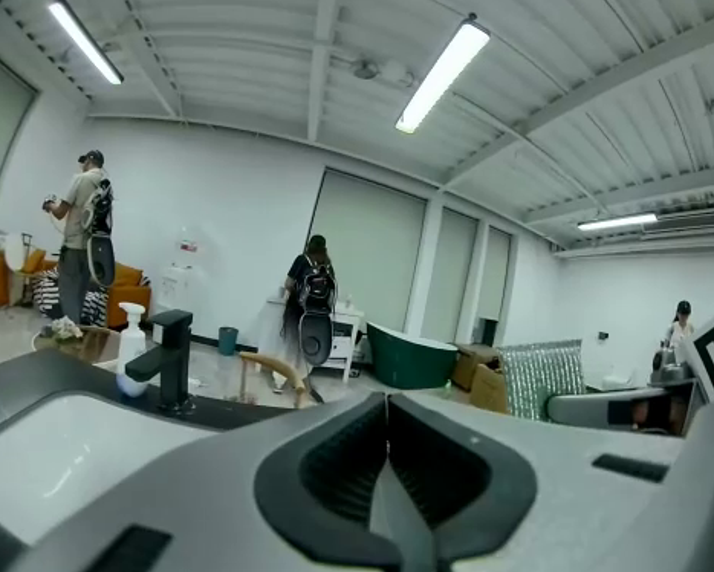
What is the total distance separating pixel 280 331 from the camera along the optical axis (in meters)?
2.314

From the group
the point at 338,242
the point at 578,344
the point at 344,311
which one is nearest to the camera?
the point at 578,344

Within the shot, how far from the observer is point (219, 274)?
103.40 inches

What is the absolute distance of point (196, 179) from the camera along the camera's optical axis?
250.1cm

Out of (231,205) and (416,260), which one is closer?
(231,205)

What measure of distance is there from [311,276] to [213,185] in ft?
6.382

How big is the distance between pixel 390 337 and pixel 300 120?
283.0cm

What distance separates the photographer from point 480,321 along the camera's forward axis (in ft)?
12.468

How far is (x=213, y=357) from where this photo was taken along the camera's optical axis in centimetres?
232.9

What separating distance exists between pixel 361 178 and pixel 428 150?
994mm

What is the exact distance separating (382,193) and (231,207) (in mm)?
2034

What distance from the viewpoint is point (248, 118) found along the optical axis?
242.3 centimetres

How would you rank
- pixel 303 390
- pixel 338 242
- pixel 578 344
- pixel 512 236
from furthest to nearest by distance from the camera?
1. pixel 512 236
2. pixel 338 242
3. pixel 303 390
4. pixel 578 344

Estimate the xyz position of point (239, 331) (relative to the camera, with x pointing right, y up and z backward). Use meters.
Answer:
(-1.446, -0.549, -2.689)

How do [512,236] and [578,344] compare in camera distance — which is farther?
[512,236]

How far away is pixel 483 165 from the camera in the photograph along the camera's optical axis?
2.275 meters

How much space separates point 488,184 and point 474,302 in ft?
6.035

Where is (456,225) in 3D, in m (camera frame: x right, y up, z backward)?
(1.596, 0.989, -3.436)

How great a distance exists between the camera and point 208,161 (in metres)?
2.528

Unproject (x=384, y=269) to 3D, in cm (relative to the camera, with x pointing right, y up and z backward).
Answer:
(38.4, 22.8, -321.4)

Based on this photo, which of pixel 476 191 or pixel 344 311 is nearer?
pixel 344 311

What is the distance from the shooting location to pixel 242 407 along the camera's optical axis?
0.434 metres

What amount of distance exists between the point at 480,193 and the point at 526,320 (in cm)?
249.4
